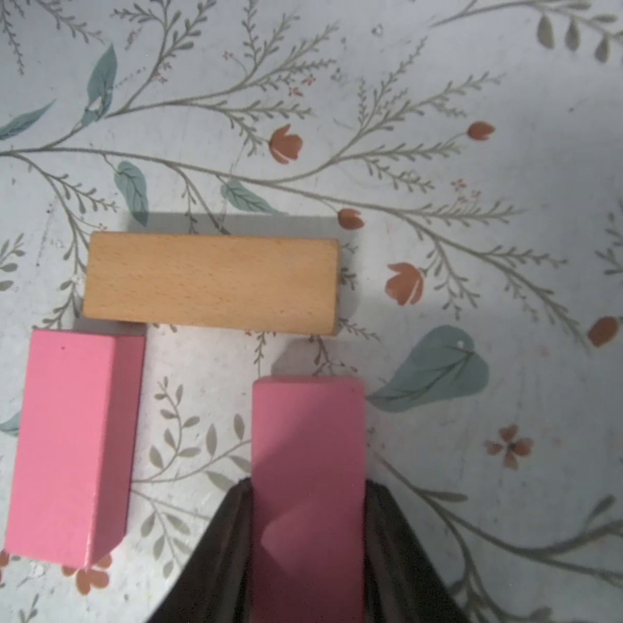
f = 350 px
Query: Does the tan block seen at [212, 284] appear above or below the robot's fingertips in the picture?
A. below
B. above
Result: B
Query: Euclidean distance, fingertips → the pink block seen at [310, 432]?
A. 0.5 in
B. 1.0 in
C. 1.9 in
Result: B
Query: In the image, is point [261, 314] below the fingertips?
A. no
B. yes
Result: A
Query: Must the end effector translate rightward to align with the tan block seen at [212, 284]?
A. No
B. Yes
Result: A
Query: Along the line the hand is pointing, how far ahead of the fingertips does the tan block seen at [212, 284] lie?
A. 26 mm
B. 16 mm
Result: A
